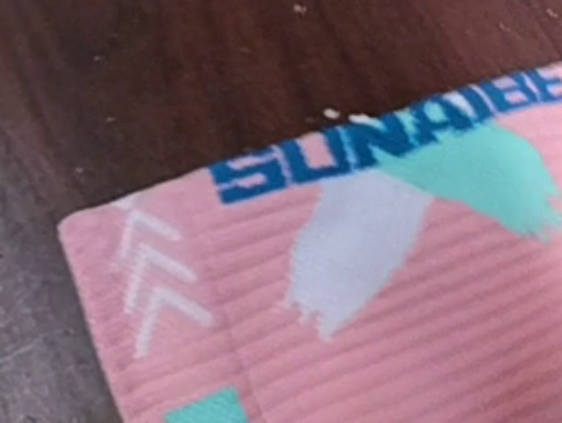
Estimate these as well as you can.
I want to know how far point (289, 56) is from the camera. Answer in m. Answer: 0.149m
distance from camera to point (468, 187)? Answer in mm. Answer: 138mm
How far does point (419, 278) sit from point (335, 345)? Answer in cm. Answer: 2.3cm
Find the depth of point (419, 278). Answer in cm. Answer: 13.3cm
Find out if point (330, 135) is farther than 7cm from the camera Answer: Yes
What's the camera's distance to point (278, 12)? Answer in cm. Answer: 15.1cm
